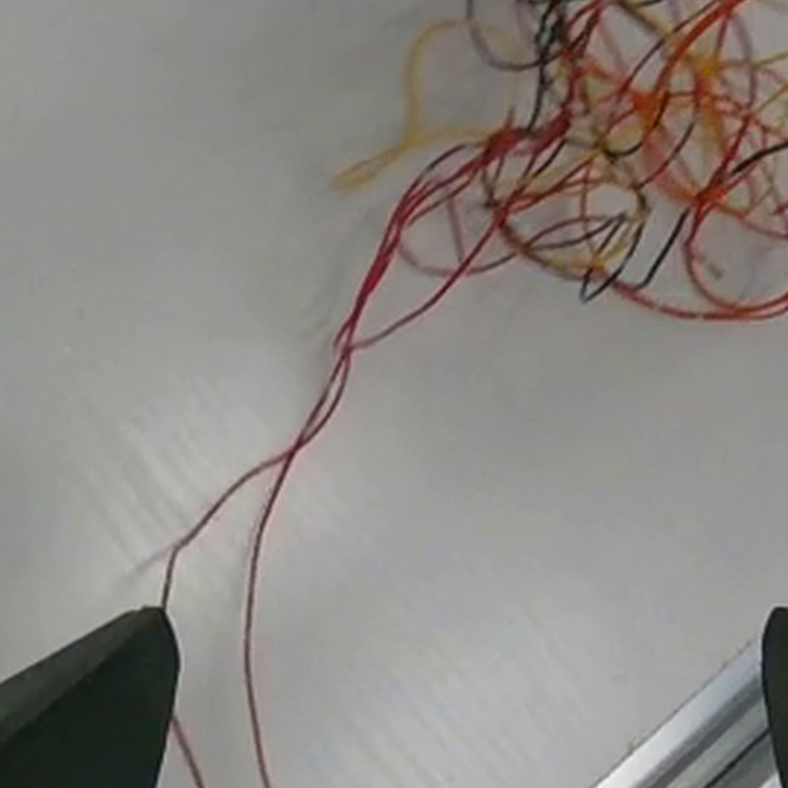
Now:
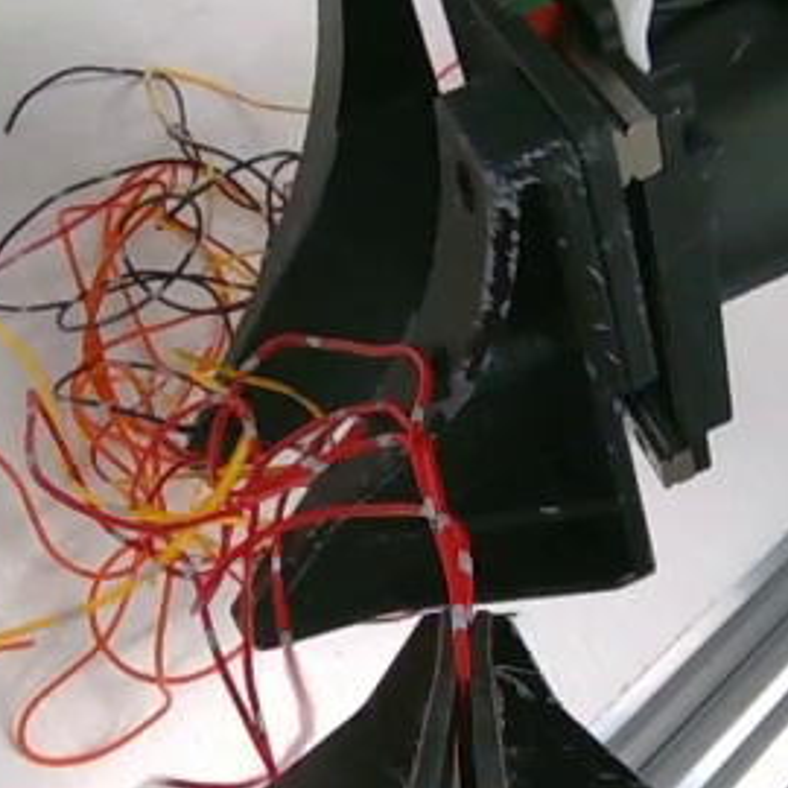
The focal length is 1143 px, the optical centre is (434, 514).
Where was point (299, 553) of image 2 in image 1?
moved
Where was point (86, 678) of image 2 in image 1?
hidden
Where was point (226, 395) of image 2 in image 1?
moved
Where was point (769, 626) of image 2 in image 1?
out of view
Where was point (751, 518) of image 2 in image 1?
out of view
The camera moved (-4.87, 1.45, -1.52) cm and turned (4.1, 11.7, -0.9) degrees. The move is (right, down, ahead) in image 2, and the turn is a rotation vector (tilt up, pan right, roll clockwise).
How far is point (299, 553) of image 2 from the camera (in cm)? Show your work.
Match in image 1: it moved, so can't triangulate
Depth by eye ≈ 21.0 cm
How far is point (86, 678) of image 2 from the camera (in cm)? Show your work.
Match in image 1: hidden, so can't triangulate
Depth by eye ≈ 30.9 cm
